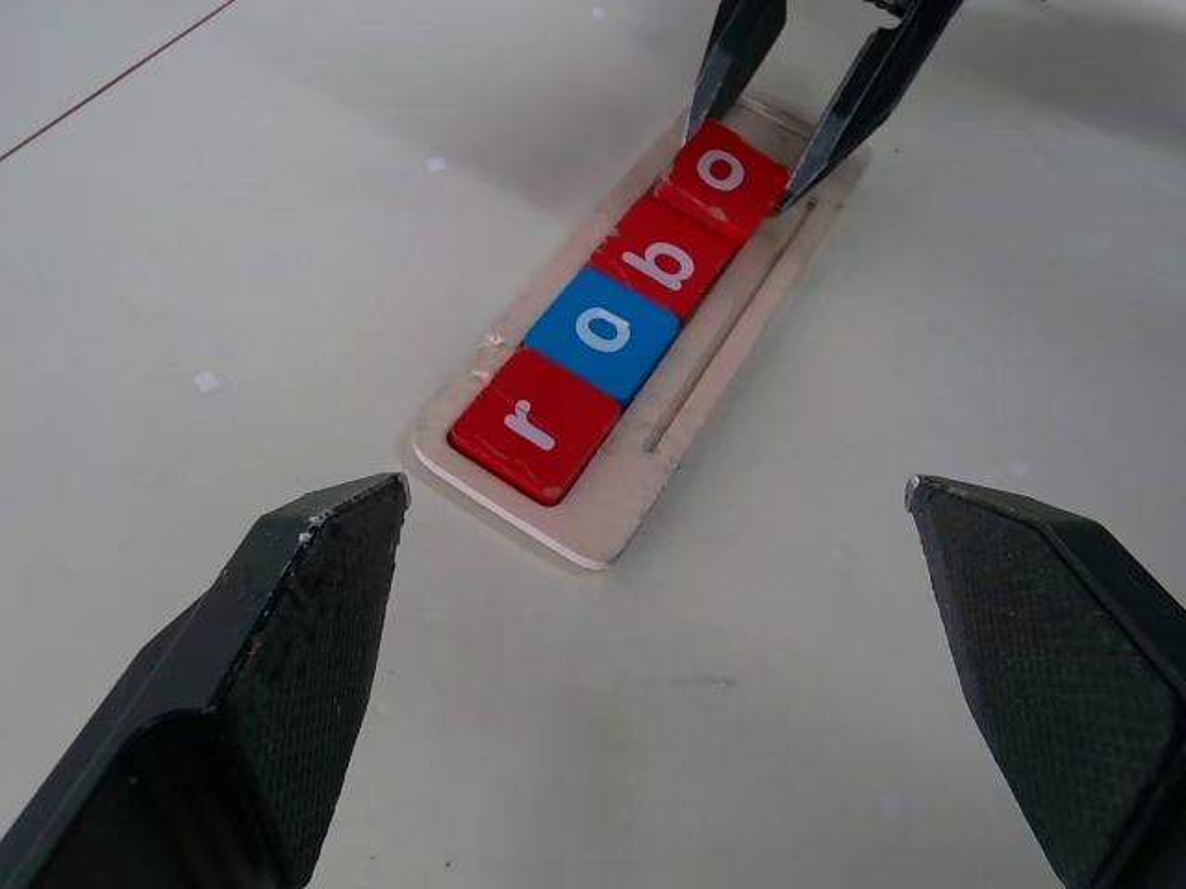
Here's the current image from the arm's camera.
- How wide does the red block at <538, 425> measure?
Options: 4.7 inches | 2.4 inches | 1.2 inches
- 1.2 inches
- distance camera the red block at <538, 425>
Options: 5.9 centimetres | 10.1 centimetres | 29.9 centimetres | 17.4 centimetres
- 17.4 centimetres
